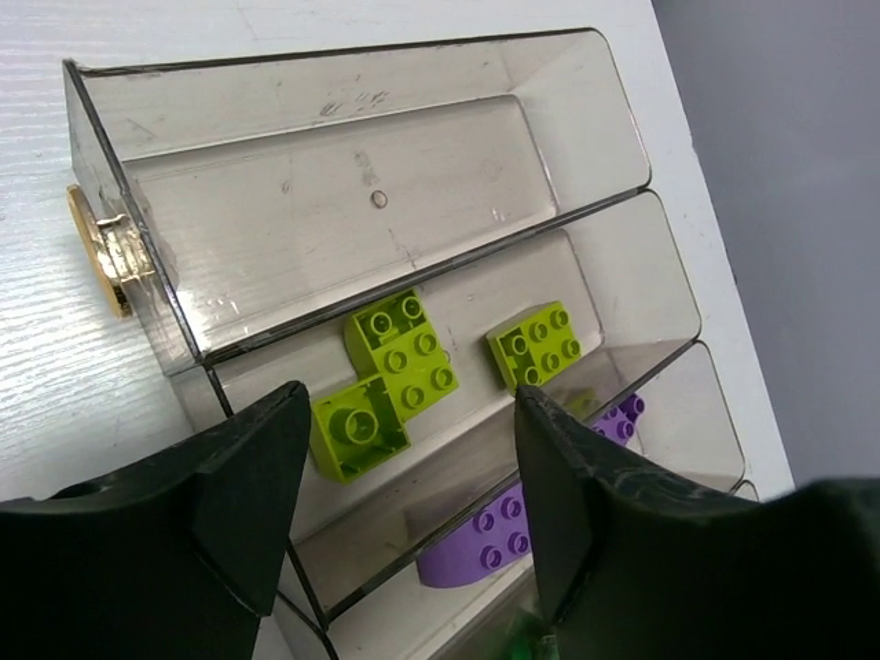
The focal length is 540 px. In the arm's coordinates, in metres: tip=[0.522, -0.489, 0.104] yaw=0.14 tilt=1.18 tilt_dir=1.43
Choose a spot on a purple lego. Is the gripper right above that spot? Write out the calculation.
Purple lego: at (492, 539)
Where the gripper would land: (302, 411)
Gap right in the image: about 0.079 m
Gap up in the image: about -0.053 m
Image right, in the arm's axes = (cos(yaw), sin(yaw)) = (cos(0.14), sin(0.14)) = (0.990, 0.140)
Image up, in the arm's axes = (-sin(yaw), cos(yaw)) = (-0.140, 0.990)
Move = gap right * image right + gap up * image up = 0.079 * (0.990, 0.140) + (-0.053) * (-0.140, 0.990) = (0.086, -0.041) m
New position = tip + move = (0.522, -0.489) + (0.086, -0.041) = (0.608, -0.530) m
Length of the move = sqrt(0.086^2 + (-0.041)^2) = 0.095 m
Lined up (within 0.02 m)? 0.095 >= 0.02, so no
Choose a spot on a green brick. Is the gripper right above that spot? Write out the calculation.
Green brick: at (392, 343)
Where the gripper would land: (302, 411)
Gap right in the image: about 0.027 m
Gap up in the image: about 0.027 m
Image right, in the arm's axes = (cos(yaw), sin(yaw)) = (cos(0.14), sin(0.14)) = (0.990, 0.140)
Image up, in the arm's axes = (-sin(yaw), cos(yaw)) = (-0.140, 0.990)
Move = gap right * image right + gap up * image up = 0.027 * (0.990, 0.140) + 0.027 * (-0.140, 0.990) = (0.023, 0.031) m
New position = tip + move = (0.522, -0.489) + (0.023, 0.031) = (0.545, -0.458) m
Length of the move = sqrt(0.023^2 + 0.031^2) = 0.039 m
Lined up (within 0.02 m)? 0.039 >= 0.02, so no
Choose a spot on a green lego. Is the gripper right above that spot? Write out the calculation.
Green lego: at (532, 344)
Where the gripper would land: (302, 411)
Gap right in the image: about 0.103 m
Gap up in the image: about 0.035 m
Image right, in the arm's axes = (cos(yaw), sin(yaw)) = (cos(0.14), sin(0.14)) = (0.990, 0.140)
Image up, in the arm's axes = (-sin(yaw), cos(yaw)) = (-0.140, 0.990)
Move = gap right * image right + gap up * image up = 0.103 * (0.990, 0.140) + 0.035 * (-0.140, 0.990) = (0.097, 0.049) m
New position = tip + move = (0.522, -0.489) + (0.097, 0.049) = (0.619, -0.440) m
Length of the move = sqrt(0.097^2 + 0.049^2) = 0.109 m
Lined up (within 0.02 m)? 0.109 >= 0.02, so no
